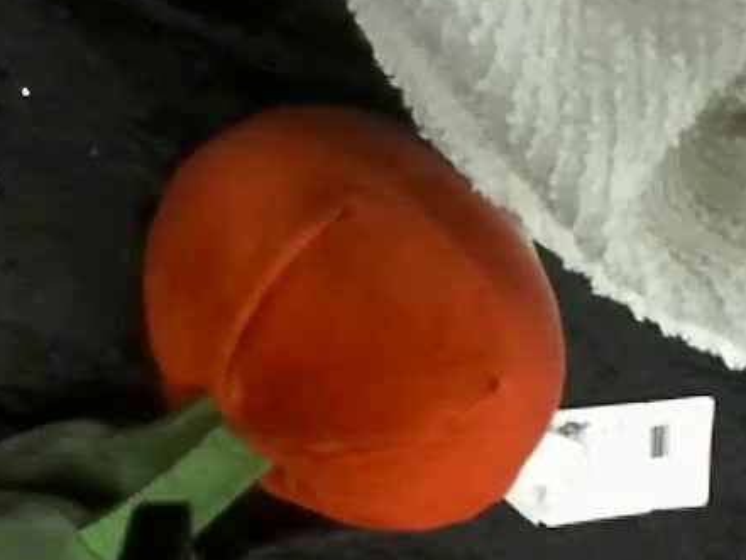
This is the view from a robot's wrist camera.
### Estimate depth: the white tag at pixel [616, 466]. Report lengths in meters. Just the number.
0.299

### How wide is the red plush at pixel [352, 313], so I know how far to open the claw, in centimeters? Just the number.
5.8

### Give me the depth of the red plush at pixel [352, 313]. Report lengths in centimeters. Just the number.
20.6

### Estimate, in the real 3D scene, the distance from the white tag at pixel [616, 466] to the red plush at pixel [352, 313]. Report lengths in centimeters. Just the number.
12.0

